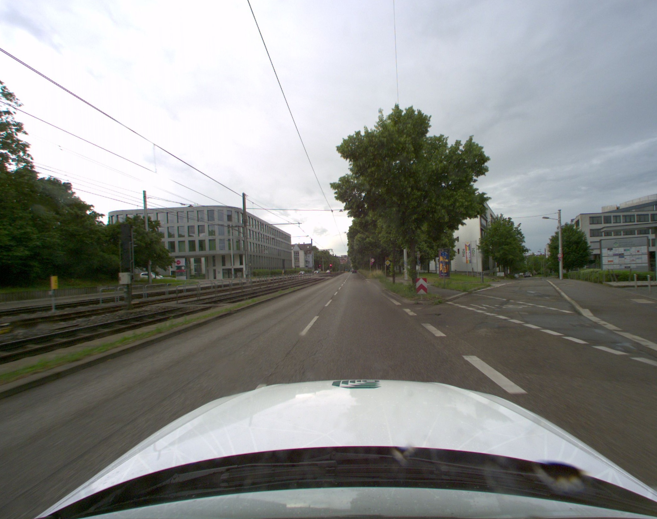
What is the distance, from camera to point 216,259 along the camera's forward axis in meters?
79.2

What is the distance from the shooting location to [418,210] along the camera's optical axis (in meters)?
14.9

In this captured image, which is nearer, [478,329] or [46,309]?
[478,329]

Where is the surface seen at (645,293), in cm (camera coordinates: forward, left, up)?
(1261, -1521, -158)

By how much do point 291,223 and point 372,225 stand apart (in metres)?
13.5

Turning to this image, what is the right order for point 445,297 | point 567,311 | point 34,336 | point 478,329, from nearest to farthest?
point 478,329 < point 34,336 < point 567,311 < point 445,297

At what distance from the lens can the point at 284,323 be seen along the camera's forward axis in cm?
852

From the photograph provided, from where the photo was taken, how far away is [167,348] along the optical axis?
625cm

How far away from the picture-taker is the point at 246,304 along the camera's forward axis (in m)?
13.0

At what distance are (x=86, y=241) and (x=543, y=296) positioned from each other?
37881 millimetres

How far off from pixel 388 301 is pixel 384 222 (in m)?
7.92

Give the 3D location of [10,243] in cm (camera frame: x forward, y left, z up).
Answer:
(2411, 2379, 116)

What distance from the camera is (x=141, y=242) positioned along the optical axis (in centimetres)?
3407

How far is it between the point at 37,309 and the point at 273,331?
48.0 ft

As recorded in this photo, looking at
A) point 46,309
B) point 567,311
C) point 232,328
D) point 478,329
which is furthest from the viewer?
point 46,309

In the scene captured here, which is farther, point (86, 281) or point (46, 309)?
point (86, 281)

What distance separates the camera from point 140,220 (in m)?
38.2

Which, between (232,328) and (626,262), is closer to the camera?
(232,328)

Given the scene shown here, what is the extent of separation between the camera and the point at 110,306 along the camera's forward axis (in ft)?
51.1

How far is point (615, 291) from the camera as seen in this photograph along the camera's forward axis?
561 inches

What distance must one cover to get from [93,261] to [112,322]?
84.1ft

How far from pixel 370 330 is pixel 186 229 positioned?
75.4 metres

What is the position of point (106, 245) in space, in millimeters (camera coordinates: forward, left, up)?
(33992, 23981, 1449)
